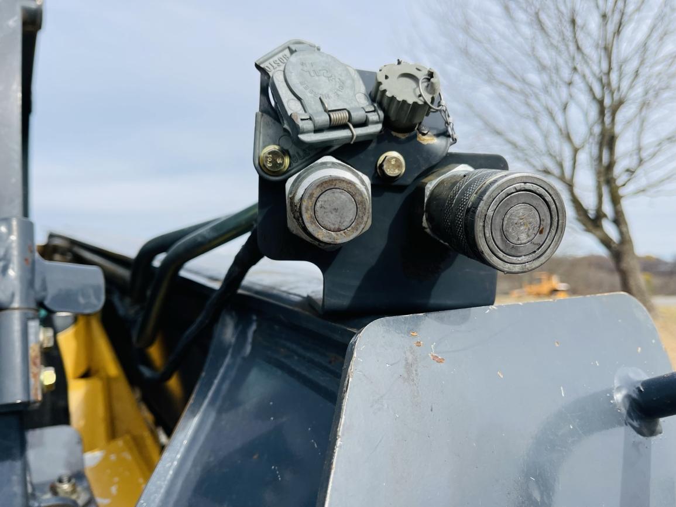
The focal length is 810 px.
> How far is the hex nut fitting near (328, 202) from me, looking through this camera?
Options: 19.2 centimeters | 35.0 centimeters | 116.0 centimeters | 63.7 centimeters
35.0 centimeters
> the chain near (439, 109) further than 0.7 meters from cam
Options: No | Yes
No
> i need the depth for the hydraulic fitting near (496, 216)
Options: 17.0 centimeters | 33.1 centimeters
33.1 centimeters
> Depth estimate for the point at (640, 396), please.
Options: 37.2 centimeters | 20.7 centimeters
37.2 centimeters
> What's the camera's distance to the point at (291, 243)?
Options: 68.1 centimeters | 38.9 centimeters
38.9 centimeters
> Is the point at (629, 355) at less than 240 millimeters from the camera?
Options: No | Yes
No
